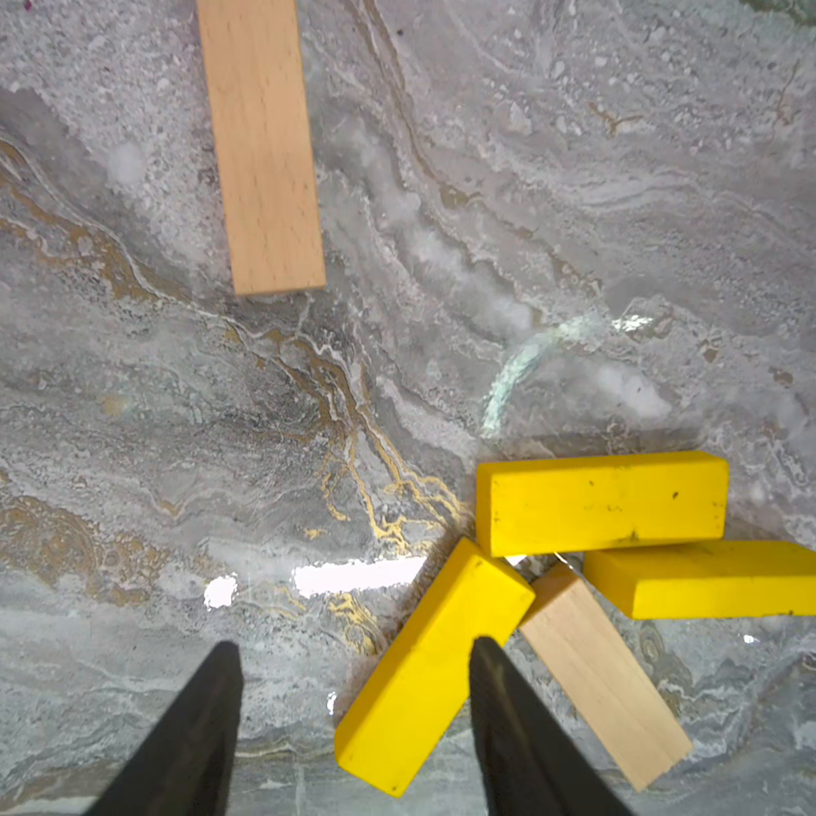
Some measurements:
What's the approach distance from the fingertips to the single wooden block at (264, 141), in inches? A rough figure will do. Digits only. 4
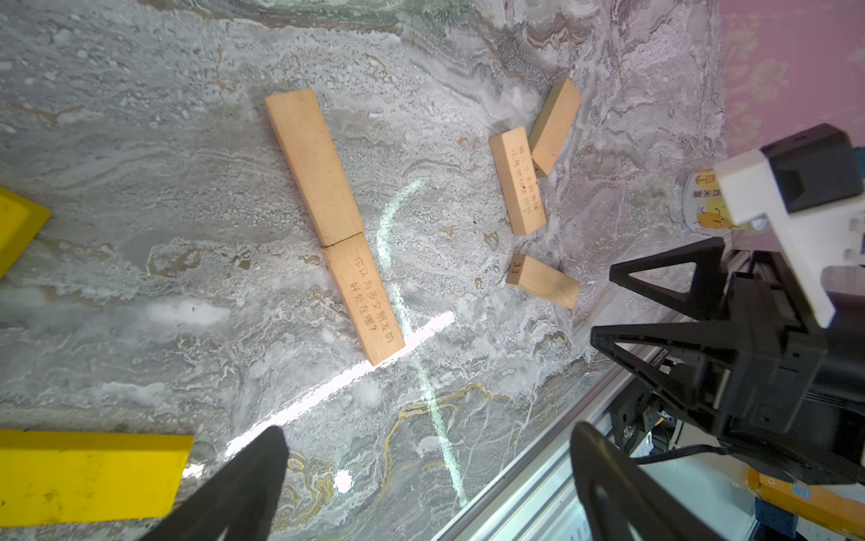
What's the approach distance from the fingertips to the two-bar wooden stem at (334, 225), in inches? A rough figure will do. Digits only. 4
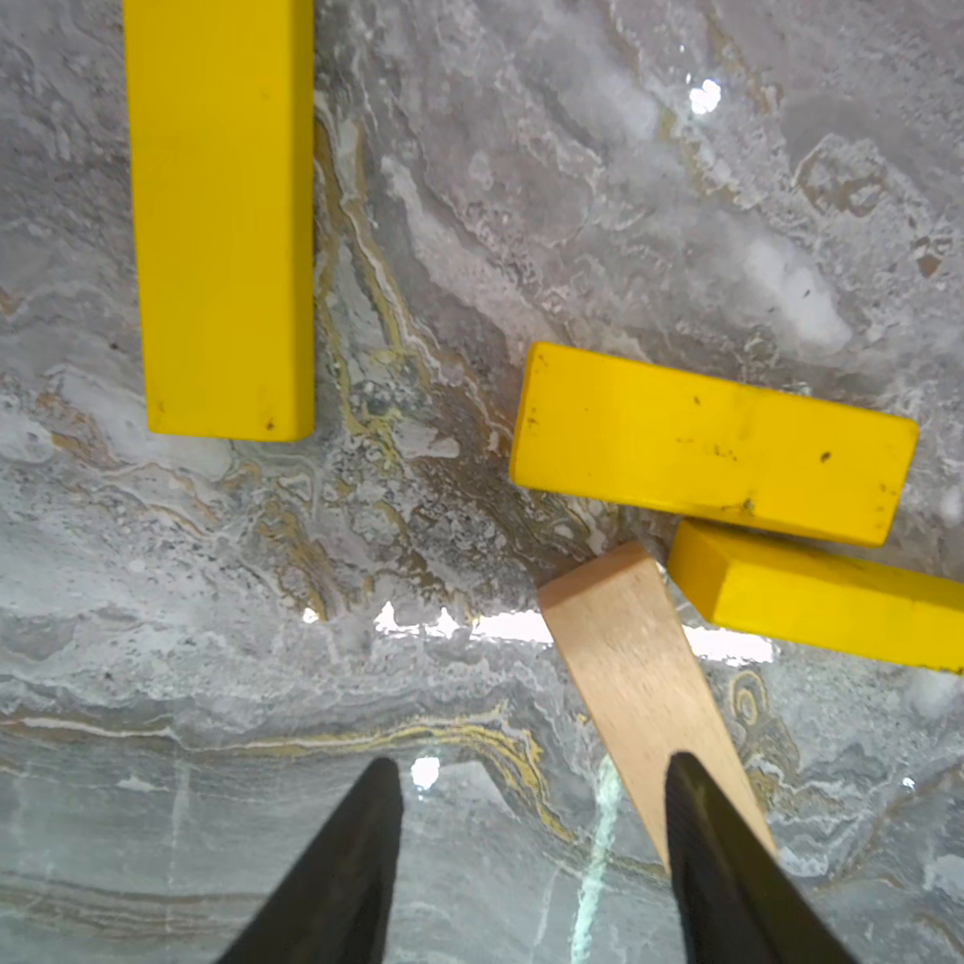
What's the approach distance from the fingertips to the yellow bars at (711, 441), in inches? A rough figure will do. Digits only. 2
